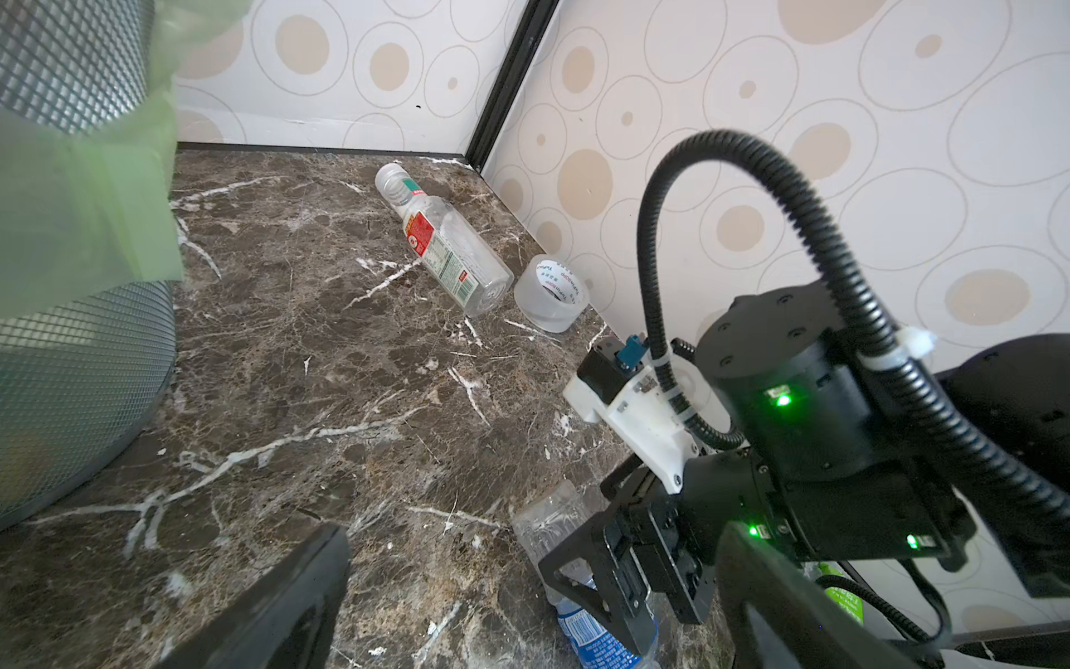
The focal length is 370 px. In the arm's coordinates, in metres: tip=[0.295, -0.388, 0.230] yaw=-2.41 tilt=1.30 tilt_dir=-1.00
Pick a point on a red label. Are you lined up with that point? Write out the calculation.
Red label: pixel (418, 228)
Where the gripper would land if it went straight down: (349, 663)
Gap right in the picture ≈ -0.049 m (measured in the arm's xy plane; from this camera angle, the point appears right of the landing spot)
Gap up in the picture ≈ 0.351 m
Picture right, in the arm's axes = (cos(yaw), sin(yaw)) = (cos(-2.41), sin(-2.41)) = (-0.744, -0.668)
Picture up, in the arm's axes = (-sin(yaw), cos(yaw)) = (0.668, -0.744)
Move = gap right × picture right + gap up × picture up = -0.049 × (-0.744, -0.668) + 0.351 × (0.668, -0.744) = (0.271, -0.228) m
Target = tip + move = (0.295, -0.388) + (0.271, -0.228) = (0.566, -0.616) m
Length of the move = √(0.271² + (-0.228)²) = 0.354 m
Lined up (within 0.02 m)? 0.354 ≥ 0.02, so no
